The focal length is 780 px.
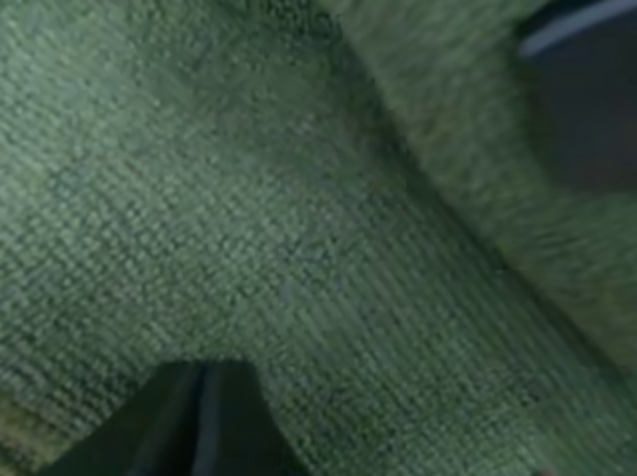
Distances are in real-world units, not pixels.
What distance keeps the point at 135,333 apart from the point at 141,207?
0.019 m

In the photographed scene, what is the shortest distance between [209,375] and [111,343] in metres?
0.016

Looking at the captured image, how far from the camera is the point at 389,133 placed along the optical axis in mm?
134

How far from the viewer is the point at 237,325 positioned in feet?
0.394

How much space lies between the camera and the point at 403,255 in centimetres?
12.9

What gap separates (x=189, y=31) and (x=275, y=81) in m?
0.017

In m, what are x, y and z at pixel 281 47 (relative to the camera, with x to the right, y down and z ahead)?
(-0.006, -0.033, 0.132)

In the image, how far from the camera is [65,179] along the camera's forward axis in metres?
0.116

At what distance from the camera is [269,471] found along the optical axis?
8.4 centimetres

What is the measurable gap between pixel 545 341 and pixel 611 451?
0.069 feet

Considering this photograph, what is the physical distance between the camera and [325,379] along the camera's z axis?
12.3 centimetres

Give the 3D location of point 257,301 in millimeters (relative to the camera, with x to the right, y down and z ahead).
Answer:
(-10, 10, 121)

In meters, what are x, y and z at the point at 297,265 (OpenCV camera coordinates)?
(-0.003, 0.004, 0.124)

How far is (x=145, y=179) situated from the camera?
120 mm

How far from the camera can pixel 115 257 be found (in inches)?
4.56

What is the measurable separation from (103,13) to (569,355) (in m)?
0.096

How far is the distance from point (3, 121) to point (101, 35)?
2.1cm

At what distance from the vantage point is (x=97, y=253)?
11.5 cm
